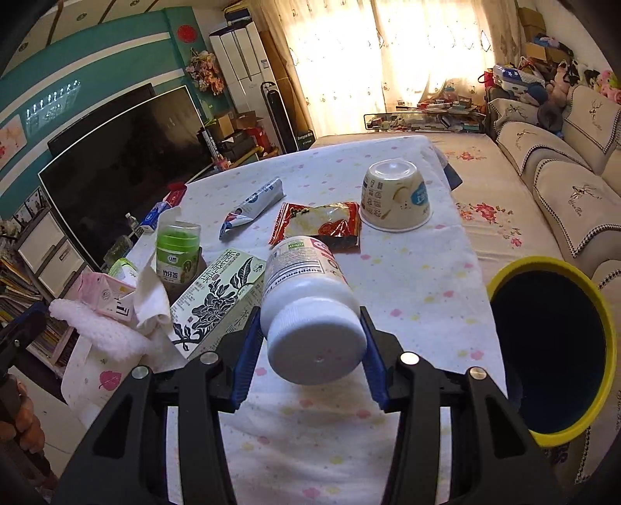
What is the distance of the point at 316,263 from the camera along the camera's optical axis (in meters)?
0.115

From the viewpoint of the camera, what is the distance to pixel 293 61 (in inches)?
82.56

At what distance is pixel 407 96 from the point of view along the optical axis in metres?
2.005

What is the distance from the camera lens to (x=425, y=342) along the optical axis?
151 mm

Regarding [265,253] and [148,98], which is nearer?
[265,253]

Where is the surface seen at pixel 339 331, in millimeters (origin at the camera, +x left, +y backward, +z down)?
(-11, -85, 29)

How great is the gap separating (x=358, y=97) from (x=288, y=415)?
285.4 cm

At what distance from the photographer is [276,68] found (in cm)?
208.6

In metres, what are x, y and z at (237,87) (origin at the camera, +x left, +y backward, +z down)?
(0.756, -2.005, -1.779)

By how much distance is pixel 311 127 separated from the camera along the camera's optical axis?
2.626 metres

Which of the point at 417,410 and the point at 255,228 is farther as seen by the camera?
the point at 255,228

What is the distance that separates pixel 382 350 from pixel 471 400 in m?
0.040

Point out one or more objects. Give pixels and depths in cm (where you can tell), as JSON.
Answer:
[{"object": "table", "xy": [419, 279], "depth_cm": 19.1}, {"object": "yellow-rimmed bin", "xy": [551, 350]}, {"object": "red snack wrapper", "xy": [322, 225], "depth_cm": 25.9}, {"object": "toothpaste tube", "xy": [252, 208], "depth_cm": 33.4}, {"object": "upturned noodle bowl", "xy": [394, 202], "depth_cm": 22.8}, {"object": "green-capped jar", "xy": [177, 252], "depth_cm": 23.7}]

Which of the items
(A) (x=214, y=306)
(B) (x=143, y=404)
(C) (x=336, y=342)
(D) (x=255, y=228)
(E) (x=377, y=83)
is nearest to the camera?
(B) (x=143, y=404)

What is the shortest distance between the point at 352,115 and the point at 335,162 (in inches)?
98.81

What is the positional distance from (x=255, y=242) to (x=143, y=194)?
1722 millimetres

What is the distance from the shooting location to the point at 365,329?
9.9 centimetres

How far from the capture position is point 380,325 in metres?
0.174
